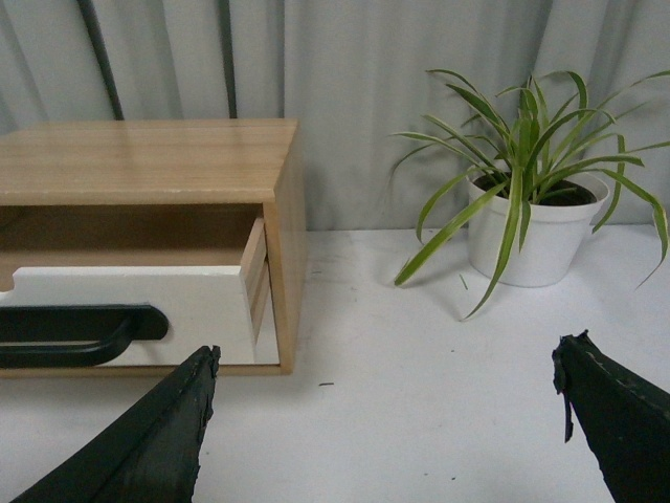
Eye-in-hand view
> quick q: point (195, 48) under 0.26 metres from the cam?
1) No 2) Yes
1
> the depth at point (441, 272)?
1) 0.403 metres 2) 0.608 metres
2
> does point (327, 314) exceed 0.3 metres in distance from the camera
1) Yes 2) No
1
